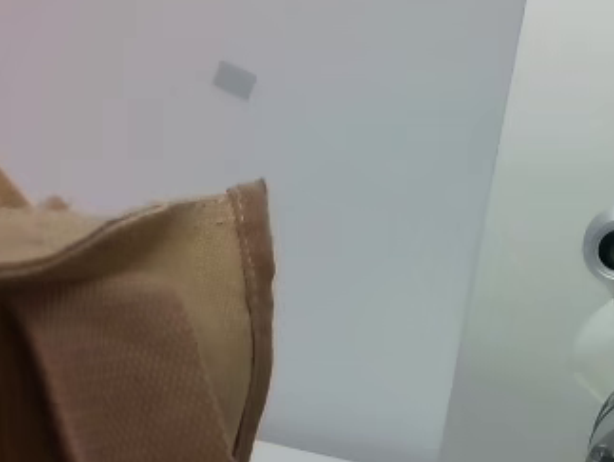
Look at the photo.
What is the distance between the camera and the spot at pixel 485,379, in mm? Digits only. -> 1977
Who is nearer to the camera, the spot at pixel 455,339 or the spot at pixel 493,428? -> spot at pixel 455,339
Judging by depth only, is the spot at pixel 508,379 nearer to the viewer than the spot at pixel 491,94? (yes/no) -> no
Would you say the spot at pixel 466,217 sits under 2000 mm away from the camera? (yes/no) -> yes
